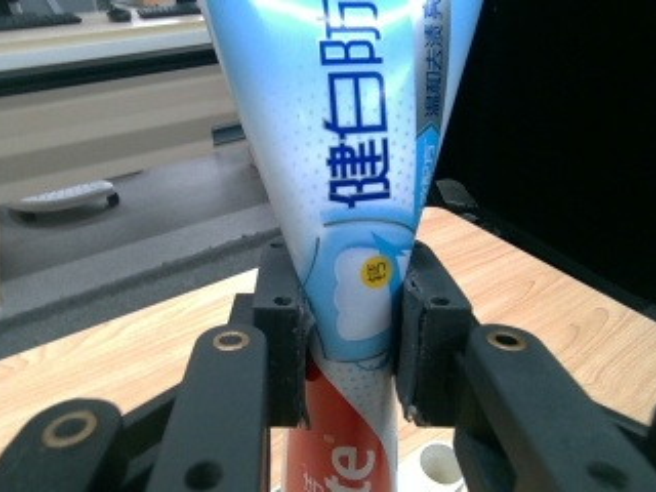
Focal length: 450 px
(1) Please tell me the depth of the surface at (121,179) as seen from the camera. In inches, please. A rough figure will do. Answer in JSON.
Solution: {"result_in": 81}
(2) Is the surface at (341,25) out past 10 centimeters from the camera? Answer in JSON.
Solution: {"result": false}
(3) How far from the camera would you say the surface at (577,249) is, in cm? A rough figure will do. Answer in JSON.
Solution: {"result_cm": 132}
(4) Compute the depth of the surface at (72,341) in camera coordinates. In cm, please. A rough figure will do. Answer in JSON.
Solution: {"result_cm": 39}
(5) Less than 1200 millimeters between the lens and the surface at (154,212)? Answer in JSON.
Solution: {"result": false}
